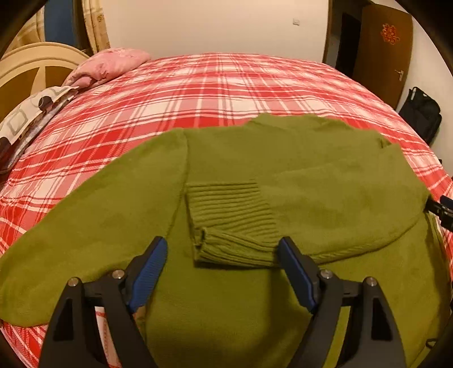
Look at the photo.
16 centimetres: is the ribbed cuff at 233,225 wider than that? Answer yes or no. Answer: no
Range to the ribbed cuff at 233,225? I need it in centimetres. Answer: 12.7 centimetres
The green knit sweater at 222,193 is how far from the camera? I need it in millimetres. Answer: 147 millimetres
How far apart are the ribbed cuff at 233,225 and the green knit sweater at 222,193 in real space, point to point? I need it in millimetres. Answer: 32 millimetres
